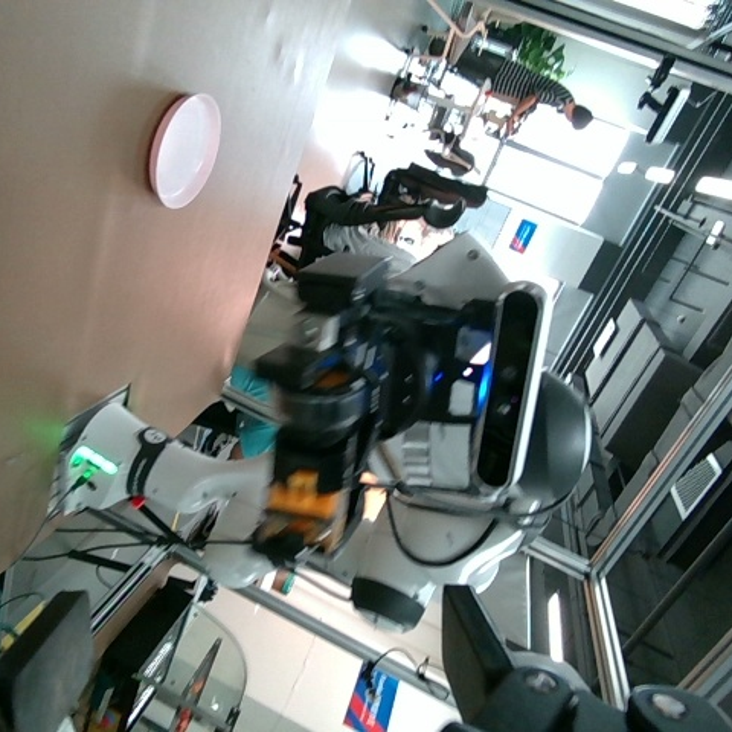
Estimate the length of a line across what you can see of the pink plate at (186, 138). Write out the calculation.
Physical size ≈ 19.0 cm
Edge pixels: (171, 208), (196, 95)
Apparent size = √((196 − 171)² + (208 − 95)²) = 116 px
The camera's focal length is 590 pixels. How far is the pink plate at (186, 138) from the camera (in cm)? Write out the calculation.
Depth = focal length × physical size ÷ apparent size = 590 × 19.0 ÷ 116 = 96.6 cm
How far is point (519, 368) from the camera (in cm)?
33.0
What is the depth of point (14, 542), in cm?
104.0
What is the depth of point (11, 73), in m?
0.612
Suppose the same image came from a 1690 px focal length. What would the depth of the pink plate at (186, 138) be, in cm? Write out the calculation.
Depth = focal length × physical size ÷ apparent size = 1690 × 19.0 ÷ 116 = 276.8 cm
